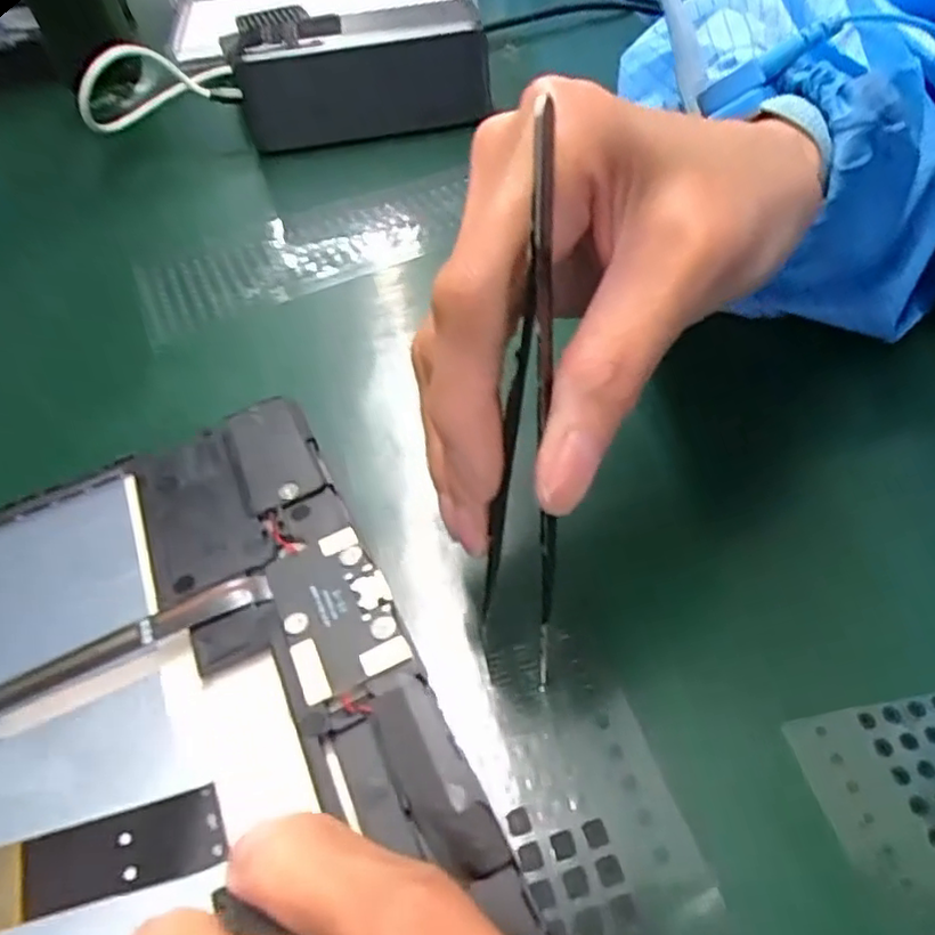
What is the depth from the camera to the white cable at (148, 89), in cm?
38.1
